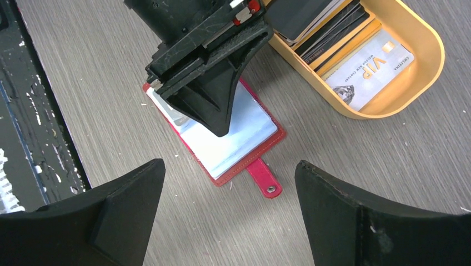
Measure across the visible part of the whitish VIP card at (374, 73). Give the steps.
Actual size ~ 5.0 cm
Edge pixels: (354, 51), (386, 86)
Size in pixels = sqrt((386 - 354)**2 + (86 - 51)**2) = 47 px
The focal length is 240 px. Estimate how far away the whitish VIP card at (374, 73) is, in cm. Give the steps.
Depth = focal length * actual size / size in pixels = 240 * 5.0 / 47 = 25.5 cm
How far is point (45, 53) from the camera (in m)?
0.33
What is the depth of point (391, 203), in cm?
8.1
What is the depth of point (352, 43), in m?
0.24
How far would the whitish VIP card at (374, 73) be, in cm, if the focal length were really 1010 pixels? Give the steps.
Depth = focal length * actual size / size in pixels = 1010 * 5.0 / 47 = 107.4 cm
